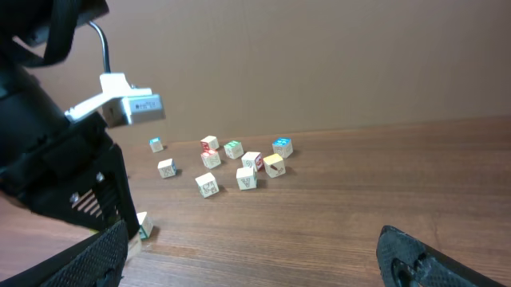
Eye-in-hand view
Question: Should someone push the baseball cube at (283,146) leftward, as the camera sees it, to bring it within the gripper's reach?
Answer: Yes.

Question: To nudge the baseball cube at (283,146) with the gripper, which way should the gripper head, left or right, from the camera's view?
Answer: Right.

